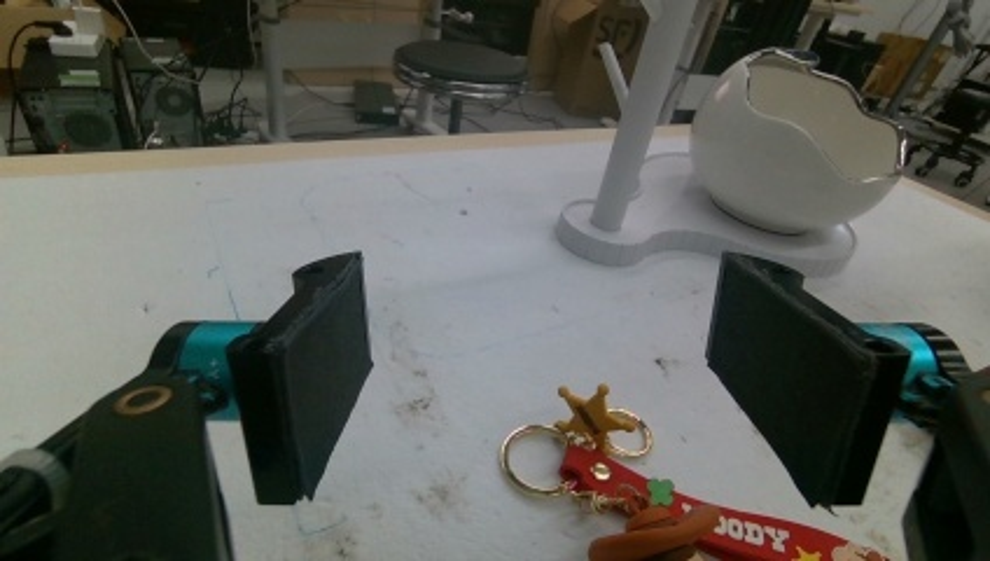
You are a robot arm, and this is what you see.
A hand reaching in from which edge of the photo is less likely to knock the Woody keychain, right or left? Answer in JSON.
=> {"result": "left"}
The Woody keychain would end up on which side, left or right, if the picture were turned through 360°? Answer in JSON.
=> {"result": "right"}
